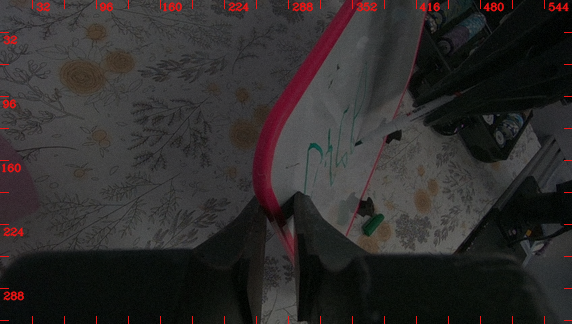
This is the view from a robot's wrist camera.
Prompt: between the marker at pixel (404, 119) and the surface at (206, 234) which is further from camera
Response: The surface at (206, 234) lies farther out.

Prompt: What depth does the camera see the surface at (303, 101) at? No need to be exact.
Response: Approximately 0.12 m.

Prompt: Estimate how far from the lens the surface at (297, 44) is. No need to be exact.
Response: Depth: 0.44 m.

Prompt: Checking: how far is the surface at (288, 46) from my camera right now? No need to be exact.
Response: 0.43 m from the camera.

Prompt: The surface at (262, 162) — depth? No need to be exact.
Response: Its depth is about 0.11 m.

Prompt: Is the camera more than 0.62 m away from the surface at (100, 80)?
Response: No.

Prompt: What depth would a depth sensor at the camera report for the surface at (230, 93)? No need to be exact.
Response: I'd say 0.37 m.

